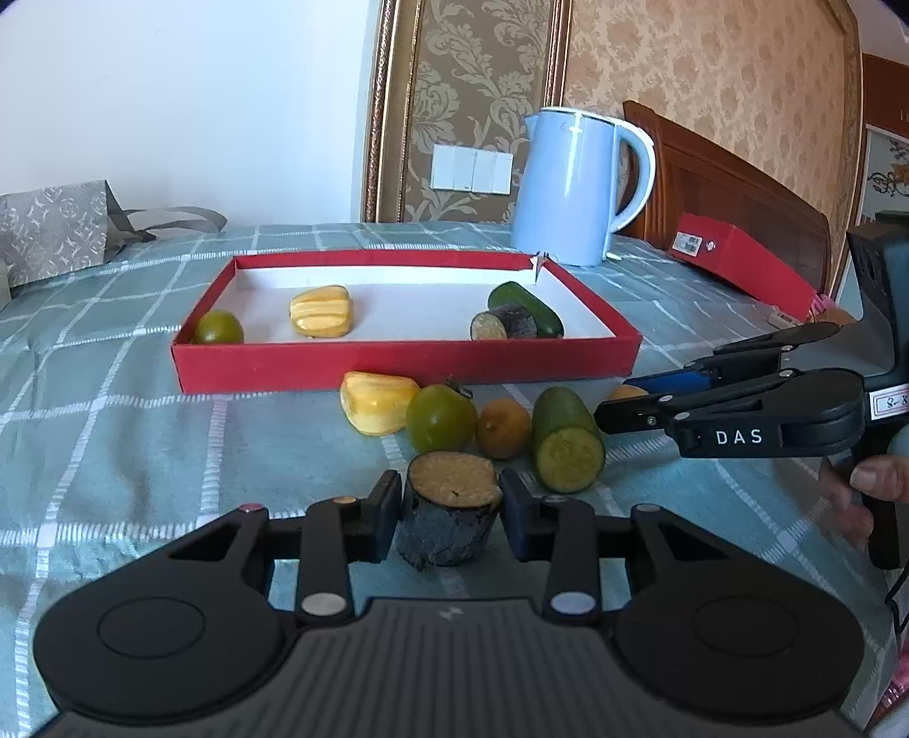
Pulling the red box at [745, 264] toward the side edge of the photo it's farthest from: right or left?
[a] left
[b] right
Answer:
[a]
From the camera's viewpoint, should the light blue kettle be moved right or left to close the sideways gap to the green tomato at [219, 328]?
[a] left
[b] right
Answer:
[a]
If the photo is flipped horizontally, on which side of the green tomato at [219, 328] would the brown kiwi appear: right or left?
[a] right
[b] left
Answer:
[b]
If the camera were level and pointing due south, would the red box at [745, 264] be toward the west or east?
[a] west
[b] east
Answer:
[a]
